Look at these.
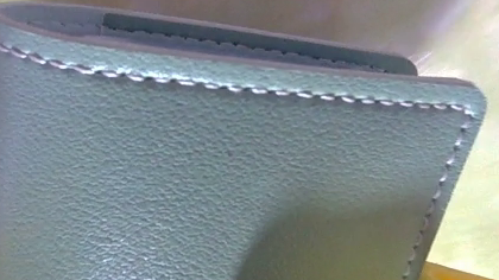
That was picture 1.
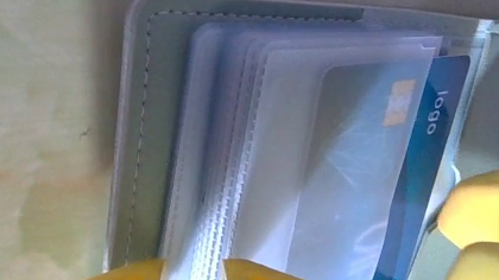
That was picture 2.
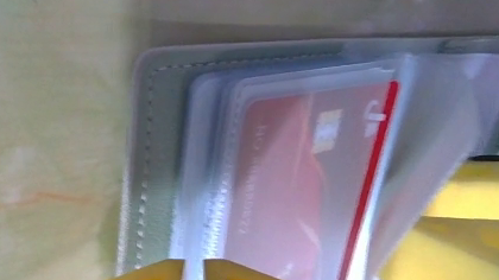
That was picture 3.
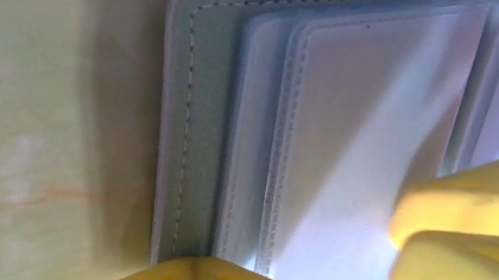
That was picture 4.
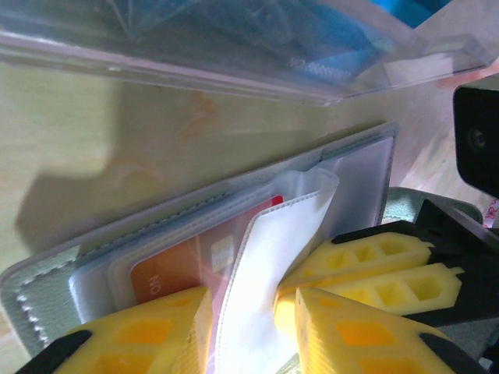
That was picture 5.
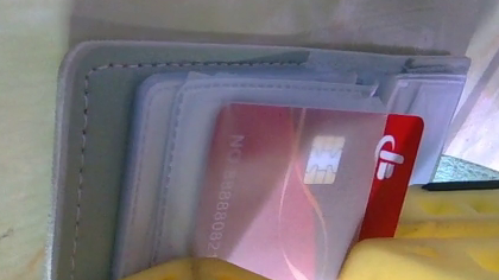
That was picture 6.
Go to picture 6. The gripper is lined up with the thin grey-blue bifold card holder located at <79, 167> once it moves 1.9 centimeters left and 2.7 centimeters up.
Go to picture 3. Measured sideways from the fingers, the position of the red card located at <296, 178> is 2.4 centimeters right.
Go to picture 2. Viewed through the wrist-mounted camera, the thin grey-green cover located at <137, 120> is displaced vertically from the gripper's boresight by 2.7 centimeters up.
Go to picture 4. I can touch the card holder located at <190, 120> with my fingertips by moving 0.1 centimeters left, 3.2 centimeters up and 0.0 centimeters back.
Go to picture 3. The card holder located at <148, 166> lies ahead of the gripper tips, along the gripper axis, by 0.8 centimeters.
